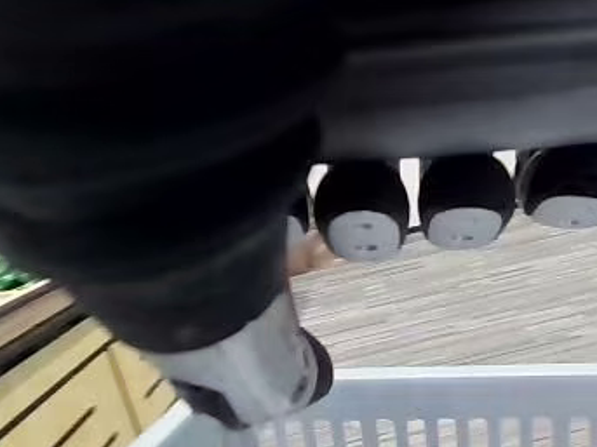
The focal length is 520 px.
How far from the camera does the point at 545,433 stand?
27.3 centimetres

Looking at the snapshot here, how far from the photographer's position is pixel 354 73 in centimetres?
7.7

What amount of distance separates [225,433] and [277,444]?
1.15 inches

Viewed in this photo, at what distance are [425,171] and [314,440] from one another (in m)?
0.223

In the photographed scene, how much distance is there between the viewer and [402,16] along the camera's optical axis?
0.253 feet

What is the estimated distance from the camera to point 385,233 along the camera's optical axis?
9.7cm

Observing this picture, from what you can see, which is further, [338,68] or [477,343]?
[477,343]

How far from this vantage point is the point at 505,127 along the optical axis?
2.98 inches

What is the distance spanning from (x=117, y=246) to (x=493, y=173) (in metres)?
0.064

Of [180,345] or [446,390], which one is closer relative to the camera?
[180,345]

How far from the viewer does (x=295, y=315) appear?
0.089 metres

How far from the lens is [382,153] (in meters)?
0.083

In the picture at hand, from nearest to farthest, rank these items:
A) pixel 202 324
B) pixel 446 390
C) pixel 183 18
pixel 183 18 < pixel 202 324 < pixel 446 390

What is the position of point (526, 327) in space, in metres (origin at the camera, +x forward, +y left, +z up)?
(1.600, -0.735, -0.336)

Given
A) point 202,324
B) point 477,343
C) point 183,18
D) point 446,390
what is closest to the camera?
point 183,18

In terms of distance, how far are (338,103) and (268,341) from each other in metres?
0.038

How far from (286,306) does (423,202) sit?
0.110ft

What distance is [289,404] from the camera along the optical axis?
9.5 centimetres

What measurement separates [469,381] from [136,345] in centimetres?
20.7

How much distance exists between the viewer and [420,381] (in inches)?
9.94

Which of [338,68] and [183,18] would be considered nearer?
[183,18]

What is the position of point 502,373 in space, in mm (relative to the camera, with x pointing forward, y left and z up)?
(241, -99, -73)

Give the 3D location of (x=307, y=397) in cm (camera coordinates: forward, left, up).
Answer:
(9.9, -0.2, -3.3)
